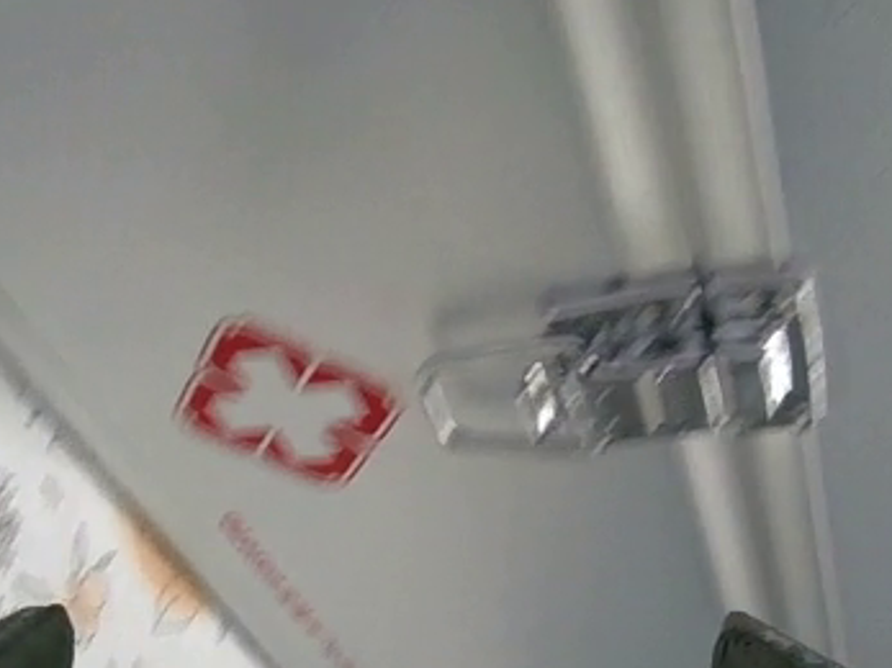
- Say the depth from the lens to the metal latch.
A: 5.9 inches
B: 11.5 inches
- A
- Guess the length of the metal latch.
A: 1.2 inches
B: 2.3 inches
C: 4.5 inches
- B
